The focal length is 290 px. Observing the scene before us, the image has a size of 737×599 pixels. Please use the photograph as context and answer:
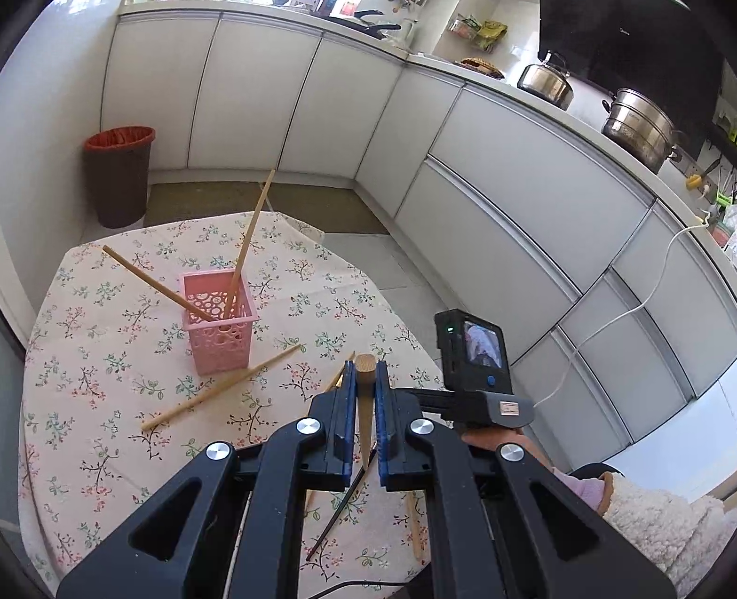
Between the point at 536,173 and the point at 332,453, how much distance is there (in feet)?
2.789

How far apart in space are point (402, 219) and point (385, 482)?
114.6 centimetres

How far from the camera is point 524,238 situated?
28.49 inches

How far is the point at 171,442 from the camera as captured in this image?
23.0 cm

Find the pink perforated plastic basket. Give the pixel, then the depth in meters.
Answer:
(219, 331), 0.262 meters

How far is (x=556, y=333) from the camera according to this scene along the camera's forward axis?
666 millimetres

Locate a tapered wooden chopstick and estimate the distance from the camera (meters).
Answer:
[365, 406], 0.118 meters

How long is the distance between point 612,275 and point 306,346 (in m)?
0.702

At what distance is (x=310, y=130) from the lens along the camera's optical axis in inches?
42.20

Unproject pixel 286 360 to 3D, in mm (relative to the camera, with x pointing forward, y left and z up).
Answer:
(365, 107, -80)

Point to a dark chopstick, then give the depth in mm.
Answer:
(341,508), 253 mm

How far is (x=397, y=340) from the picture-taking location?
0.464 meters

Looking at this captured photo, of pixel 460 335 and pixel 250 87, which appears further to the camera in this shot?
pixel 250 87

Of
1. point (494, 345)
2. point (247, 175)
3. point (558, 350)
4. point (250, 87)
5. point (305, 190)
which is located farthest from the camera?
point (305, 190)

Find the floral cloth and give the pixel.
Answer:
[109, 368]

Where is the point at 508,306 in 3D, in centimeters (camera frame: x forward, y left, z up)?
(79.5, -41.6, -2.1)

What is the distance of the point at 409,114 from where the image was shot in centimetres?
100.9

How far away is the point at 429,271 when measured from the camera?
3.569ft

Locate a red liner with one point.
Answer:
(122,138)

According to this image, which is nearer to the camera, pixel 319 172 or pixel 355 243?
pixel 355 243

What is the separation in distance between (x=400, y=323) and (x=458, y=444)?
1.410ft

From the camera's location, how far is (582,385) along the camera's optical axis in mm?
596
